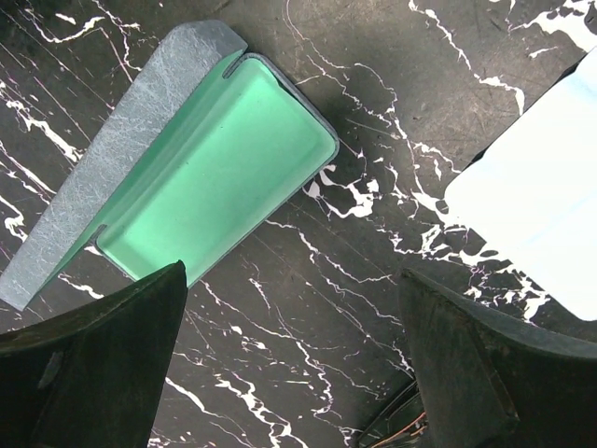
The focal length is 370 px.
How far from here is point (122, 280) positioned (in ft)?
0.874

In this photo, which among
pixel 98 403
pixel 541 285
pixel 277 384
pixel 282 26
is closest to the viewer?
pixel 98 403

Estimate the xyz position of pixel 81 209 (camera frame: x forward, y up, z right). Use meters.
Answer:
(0.143, 0.007, -0.083)

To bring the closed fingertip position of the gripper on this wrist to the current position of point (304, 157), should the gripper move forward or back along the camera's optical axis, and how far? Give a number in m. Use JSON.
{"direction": "forward", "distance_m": 0.056}

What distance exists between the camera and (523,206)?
0.203 meters

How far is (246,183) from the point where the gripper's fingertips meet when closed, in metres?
0.085

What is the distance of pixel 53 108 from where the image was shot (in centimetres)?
21.5

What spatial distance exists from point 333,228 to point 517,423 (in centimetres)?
16.2

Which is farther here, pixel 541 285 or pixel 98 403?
pixel 541 285

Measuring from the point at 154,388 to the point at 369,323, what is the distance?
0.553ft

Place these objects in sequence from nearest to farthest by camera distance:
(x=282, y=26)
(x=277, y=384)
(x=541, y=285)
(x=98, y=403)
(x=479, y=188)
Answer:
(x=98, y=403) < (x=282, y=26) < (x=479, y=188) < (x=541, y=285) < (x=277, y=384)

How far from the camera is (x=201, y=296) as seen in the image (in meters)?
0.263

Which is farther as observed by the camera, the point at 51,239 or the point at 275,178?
the point at 275,178

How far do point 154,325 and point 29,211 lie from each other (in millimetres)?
197

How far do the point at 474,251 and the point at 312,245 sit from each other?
0.319 feet

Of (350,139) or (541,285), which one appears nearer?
(350,139)

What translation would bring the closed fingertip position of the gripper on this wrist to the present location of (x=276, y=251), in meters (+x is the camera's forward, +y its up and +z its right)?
(0.088, 0.003, -0.008)

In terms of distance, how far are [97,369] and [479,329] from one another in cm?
8.8

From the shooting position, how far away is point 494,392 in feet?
0.245

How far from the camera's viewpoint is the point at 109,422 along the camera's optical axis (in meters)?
0.089

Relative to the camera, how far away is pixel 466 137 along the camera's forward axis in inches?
7.53

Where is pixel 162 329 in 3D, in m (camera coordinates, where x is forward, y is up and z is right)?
(0.123, -0.035, -0.043)

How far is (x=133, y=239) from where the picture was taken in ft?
0.803

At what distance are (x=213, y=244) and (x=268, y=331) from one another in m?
0.080

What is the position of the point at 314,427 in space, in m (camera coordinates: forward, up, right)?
(0.308, -0.170, 0.020)

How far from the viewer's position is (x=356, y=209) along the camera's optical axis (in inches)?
8.56

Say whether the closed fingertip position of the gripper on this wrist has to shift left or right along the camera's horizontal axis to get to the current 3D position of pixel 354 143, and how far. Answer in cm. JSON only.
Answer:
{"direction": "right", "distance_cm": 3.6}
